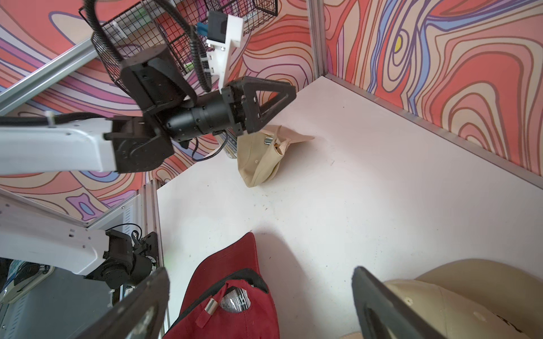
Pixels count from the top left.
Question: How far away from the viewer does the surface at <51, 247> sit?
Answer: roughly 30.9cm

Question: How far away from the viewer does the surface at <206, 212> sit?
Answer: roughly 52.9cm

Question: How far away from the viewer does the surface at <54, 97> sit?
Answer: roughly 44.7cm

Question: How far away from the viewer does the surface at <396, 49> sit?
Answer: roughly 45.5cm

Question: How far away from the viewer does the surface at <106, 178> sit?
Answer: roughly 61.9cm

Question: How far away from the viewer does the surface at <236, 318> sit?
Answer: roughly 34.8cm

